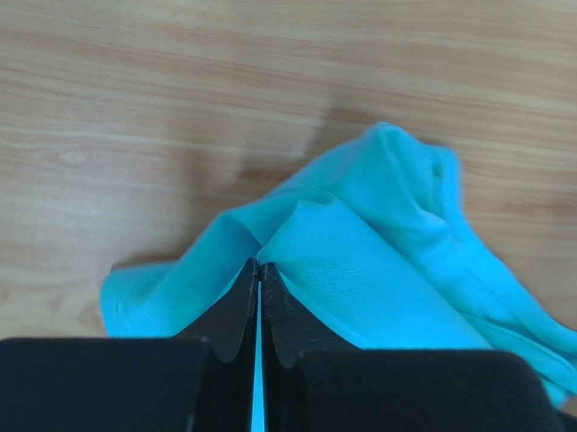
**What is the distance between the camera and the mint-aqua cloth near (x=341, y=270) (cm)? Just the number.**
15.2

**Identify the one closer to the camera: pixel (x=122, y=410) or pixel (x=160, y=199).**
pixel (x=122, y=410)

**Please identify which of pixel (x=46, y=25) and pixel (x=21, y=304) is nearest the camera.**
pixel (x=46, y=25)

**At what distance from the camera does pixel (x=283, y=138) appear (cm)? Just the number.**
16.3

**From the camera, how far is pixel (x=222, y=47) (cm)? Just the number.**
14.7

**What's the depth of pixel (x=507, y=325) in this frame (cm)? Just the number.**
21.7

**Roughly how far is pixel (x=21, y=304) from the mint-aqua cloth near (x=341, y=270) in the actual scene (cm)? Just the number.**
13.4

